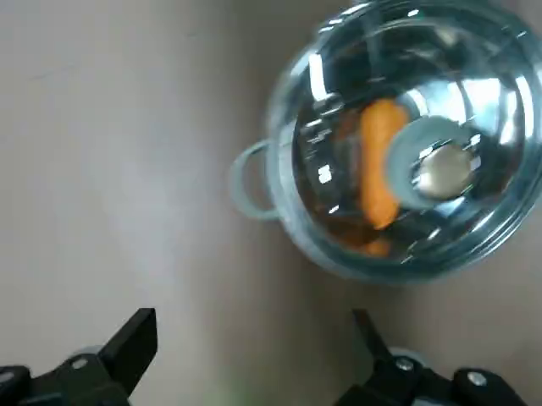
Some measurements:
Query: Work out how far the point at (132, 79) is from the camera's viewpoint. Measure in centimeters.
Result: about 36.7 cm
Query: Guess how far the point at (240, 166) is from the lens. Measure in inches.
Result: about 15.7 in
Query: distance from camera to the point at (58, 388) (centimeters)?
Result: about 8.9 cm
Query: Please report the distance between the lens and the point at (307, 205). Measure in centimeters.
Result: about 28.5 cm
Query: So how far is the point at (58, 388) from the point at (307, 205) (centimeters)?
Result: about 22.1 cm
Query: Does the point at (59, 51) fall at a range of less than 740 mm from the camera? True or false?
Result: true
